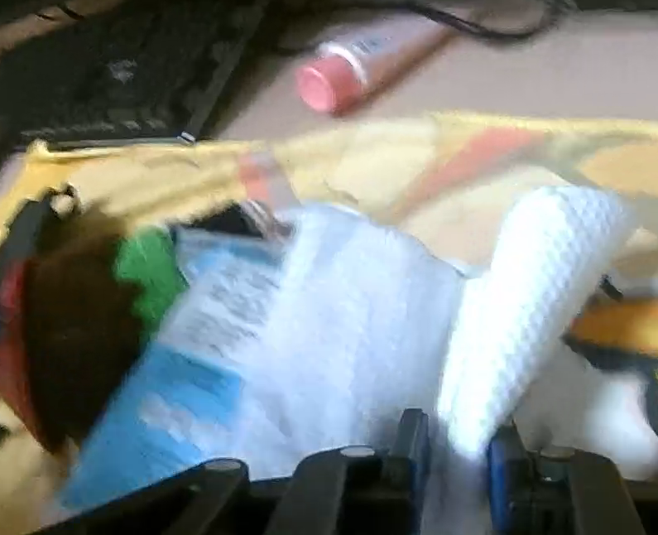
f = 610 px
The distance from the camera to the black keyboard at pixel 119,77 is 41.0 cm.
The white waffle-textured cloth at pixel 538,292 has a depth from the camera of 13.7 cm.
Of the pink-capped tube at pixel 361,65 and the surface at 112,122, the one nearer the lens is the pink-capped tube at pixel 361,65.
The distance from the camera to the tan desk at pixel 617,70 comes out to 26.8 cm.
